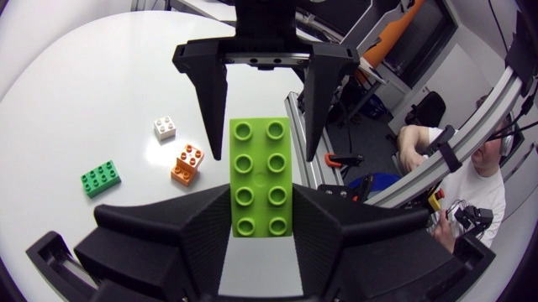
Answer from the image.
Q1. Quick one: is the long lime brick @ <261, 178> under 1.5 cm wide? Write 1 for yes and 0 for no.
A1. 0

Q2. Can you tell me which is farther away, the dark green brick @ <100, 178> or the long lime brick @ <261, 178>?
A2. dark green brick

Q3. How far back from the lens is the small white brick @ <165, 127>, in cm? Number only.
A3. 30.0

